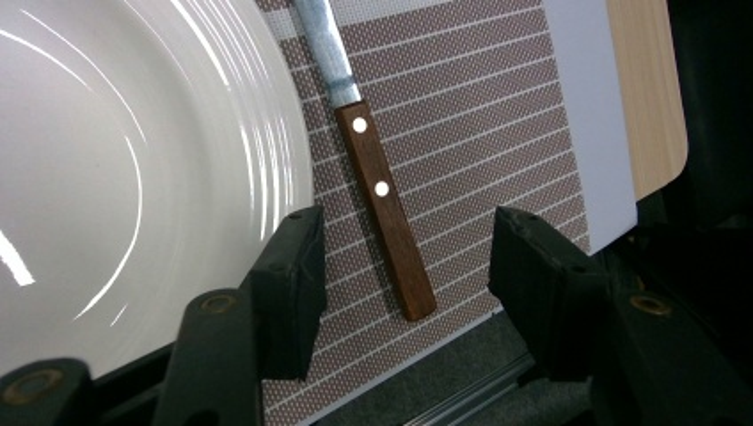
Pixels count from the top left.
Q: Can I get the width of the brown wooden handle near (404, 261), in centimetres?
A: 1.3 centimetres
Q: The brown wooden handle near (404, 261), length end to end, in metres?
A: 0.097 metres
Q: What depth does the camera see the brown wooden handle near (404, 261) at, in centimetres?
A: 16.8 centimetres
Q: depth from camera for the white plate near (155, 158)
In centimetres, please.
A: 12.7 centimetres
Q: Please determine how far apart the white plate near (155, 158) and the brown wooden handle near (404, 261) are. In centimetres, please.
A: 10.2 centimetres
